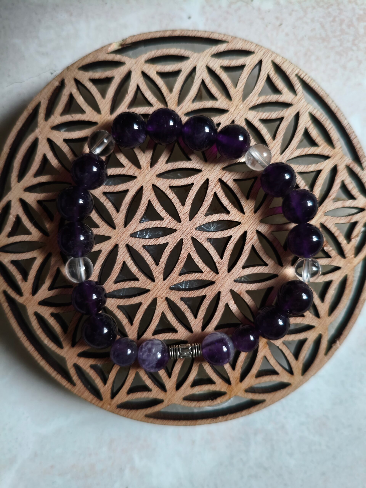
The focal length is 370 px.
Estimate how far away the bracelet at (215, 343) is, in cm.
9.2
